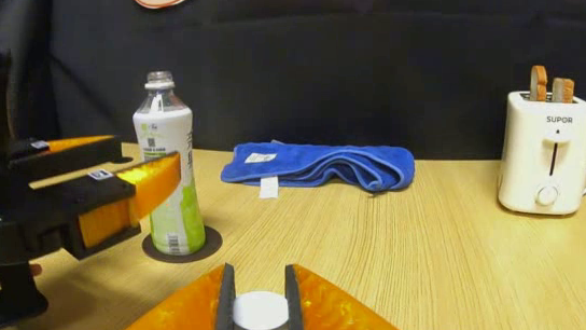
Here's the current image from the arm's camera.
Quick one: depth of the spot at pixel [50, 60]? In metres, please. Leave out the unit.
0.810
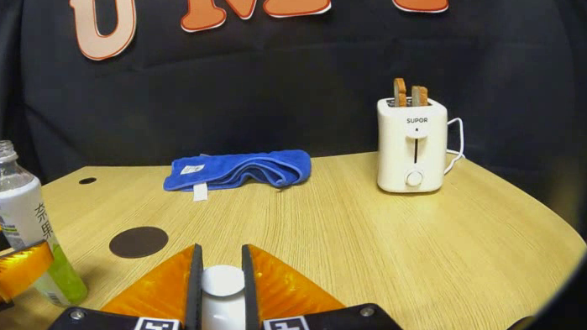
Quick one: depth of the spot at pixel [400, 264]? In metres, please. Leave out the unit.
0.264
